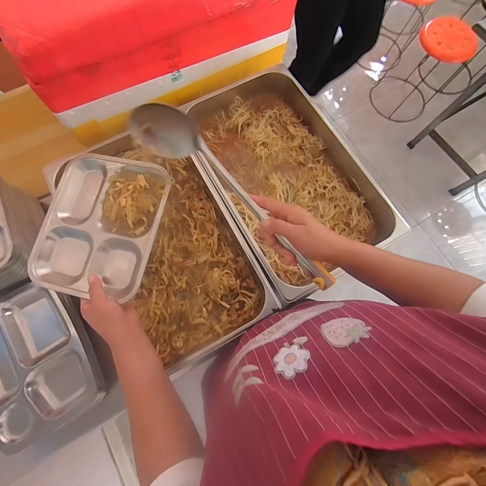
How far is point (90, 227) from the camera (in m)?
0.442
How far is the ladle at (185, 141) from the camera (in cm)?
38.6
